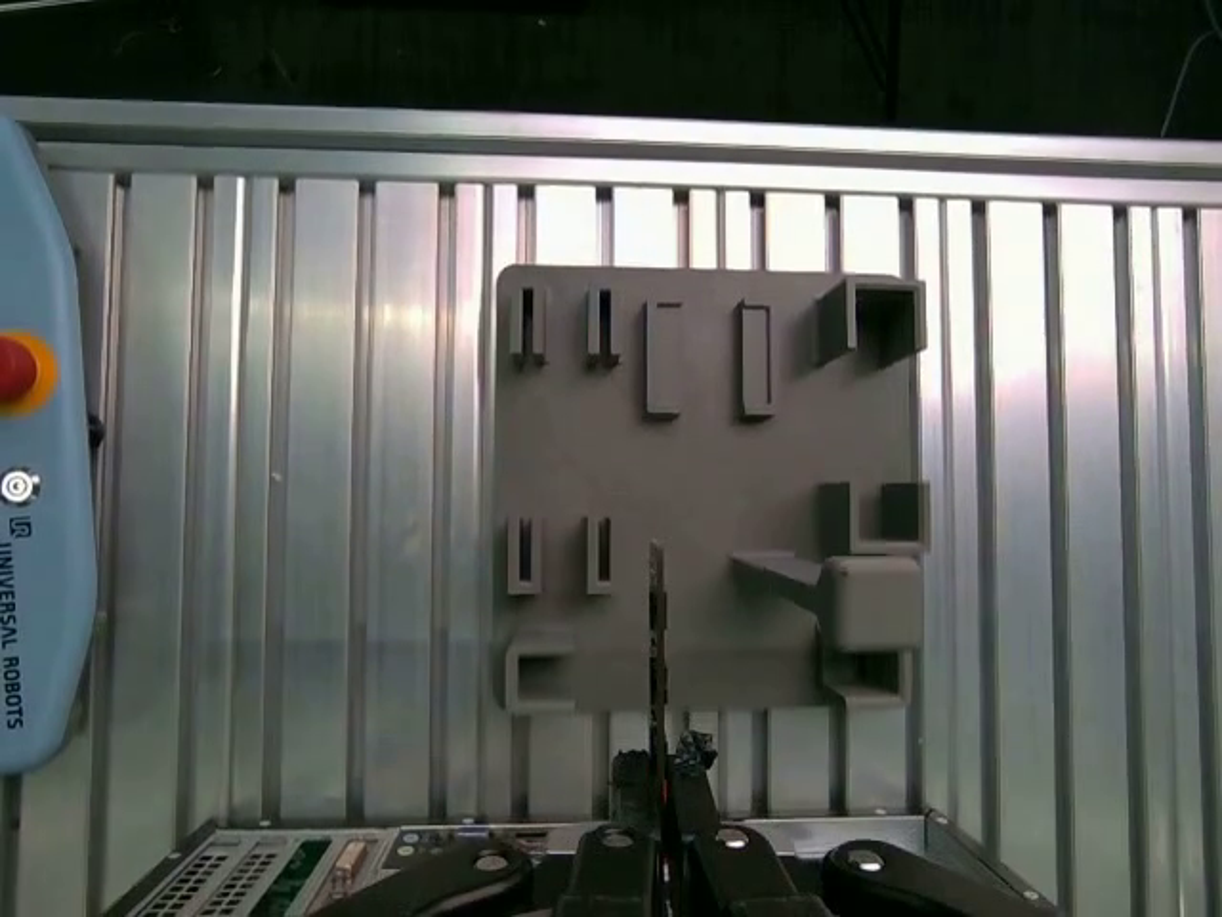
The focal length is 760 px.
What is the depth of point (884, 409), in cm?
38.1
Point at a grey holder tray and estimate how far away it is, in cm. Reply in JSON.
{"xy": [722, 415], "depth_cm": 37.4}
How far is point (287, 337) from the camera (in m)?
0.368
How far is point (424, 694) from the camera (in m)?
0.365
